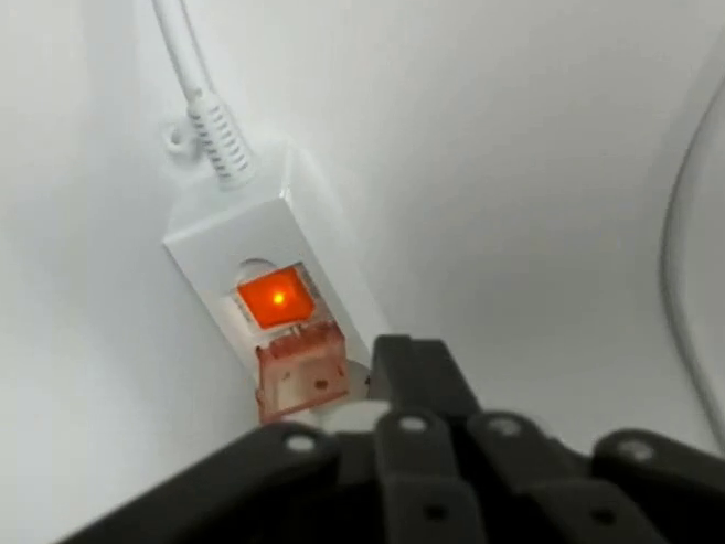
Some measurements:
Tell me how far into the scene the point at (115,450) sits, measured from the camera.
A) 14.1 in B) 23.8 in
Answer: A
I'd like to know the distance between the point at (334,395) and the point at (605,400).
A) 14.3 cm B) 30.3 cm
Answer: A
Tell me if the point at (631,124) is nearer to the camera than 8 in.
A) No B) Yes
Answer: A
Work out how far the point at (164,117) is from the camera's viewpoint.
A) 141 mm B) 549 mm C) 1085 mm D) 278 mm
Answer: D
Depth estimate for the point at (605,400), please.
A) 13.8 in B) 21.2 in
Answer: A
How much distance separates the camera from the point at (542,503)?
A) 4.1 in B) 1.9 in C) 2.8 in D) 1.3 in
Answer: A
